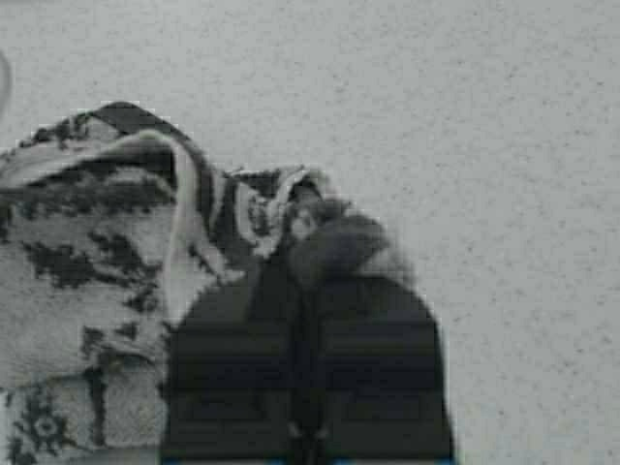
viewer distance to the surface at (x=281, y=66) - 307 millimetres
the surface at (x=447, y=222) ↔ the surface at (x=444, y=218) distance - 2 millimetres
relative depth the surface at (x=444, y=218) wrt the surface at (x=57, y=372) - 37 millimetres
lens-to-surface at (x=256, y=102) distance - 296 millimetres
depth reading for the surface at (x=530, y=136) - 253 millimetres
